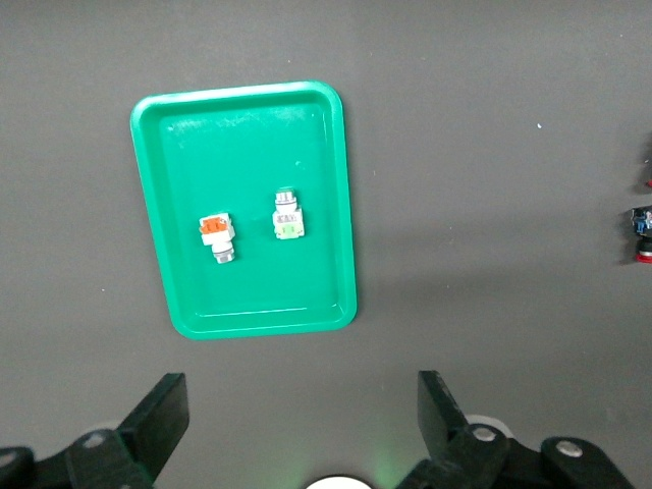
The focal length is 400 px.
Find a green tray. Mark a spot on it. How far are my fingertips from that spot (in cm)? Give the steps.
Where the fingertips would meet: pixel (304, 398), depth ~ 16.4 cm
Green tray: pixel (218, 150), depth ~ 51.9 cm
Ahead = object depth - fingertip depth = 51.9 - 16.4 = 35.5 cm
Right of the fingertips ~ -13.5 cm
Down from the fingertips ~ -19.2 cm
Distance = sqrt(ahead**2 + right**2 + down**2) = sqrt(35.5**2 + (-13.5)**2 + (-19.2)**2) = 42.6 cm
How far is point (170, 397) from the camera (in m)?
0.136
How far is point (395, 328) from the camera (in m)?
0.590
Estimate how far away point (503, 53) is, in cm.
48.6
